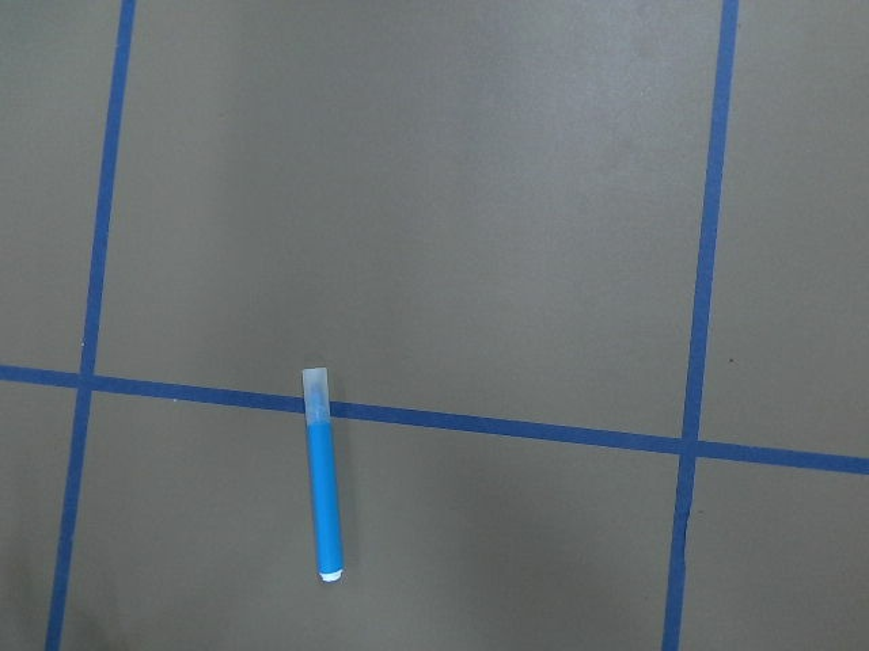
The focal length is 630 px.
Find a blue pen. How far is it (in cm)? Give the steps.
Location: (321, 450)
Edge pixels: (314, 369), (332, 580)
Apparent span = sqrt((332 - 314)^2 + (580 - 369)^2) = 212 px
True span ≈ 13.1 cm
Depth = focal length * true span / apparent span = 630 * 13.1 / 212 = 38.9 cm
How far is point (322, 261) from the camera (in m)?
0.411
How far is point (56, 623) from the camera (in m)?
0.411
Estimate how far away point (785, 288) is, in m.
0.391
